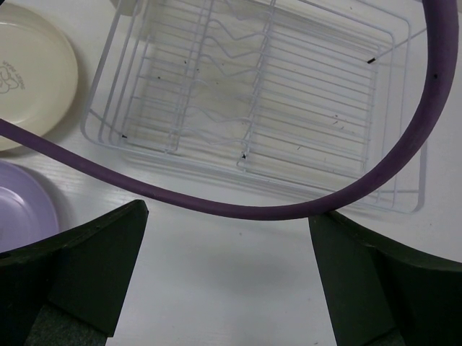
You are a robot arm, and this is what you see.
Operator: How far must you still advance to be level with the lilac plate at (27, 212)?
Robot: 4.0 in
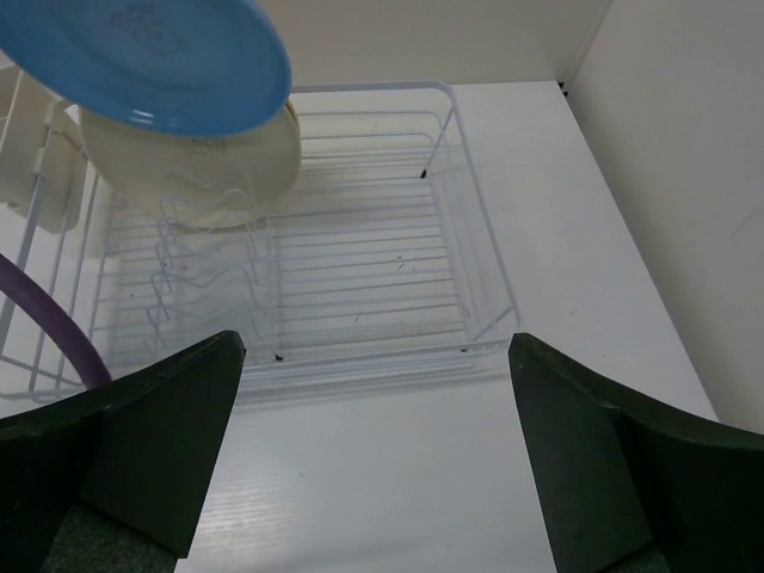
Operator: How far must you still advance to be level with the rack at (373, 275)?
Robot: 10.2 in
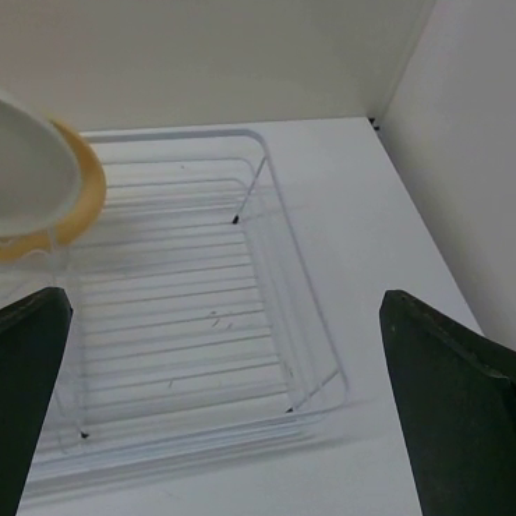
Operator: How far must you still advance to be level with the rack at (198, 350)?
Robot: 7.1 in
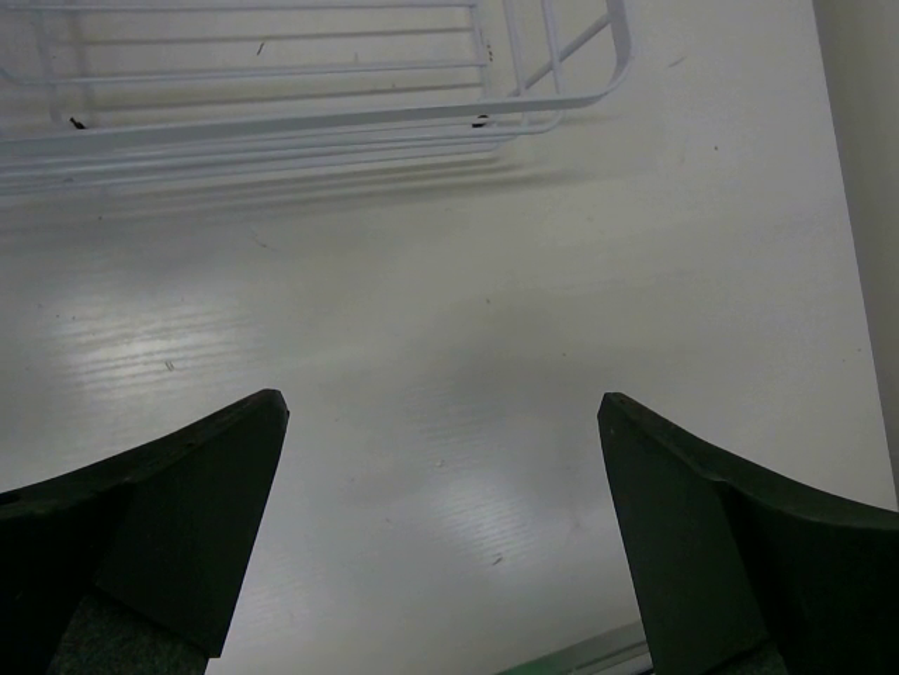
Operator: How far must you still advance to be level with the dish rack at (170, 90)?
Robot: 6.8 in
